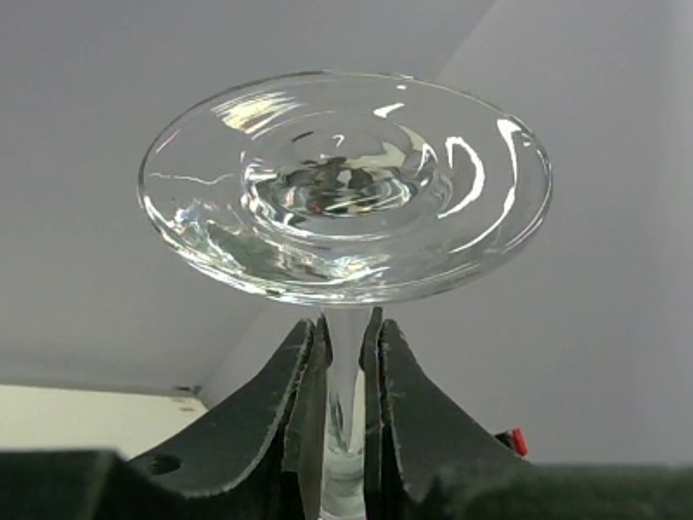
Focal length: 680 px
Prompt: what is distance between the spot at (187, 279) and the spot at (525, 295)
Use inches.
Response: 18

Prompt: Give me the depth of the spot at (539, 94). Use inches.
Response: 37

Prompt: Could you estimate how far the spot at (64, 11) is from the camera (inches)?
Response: 23

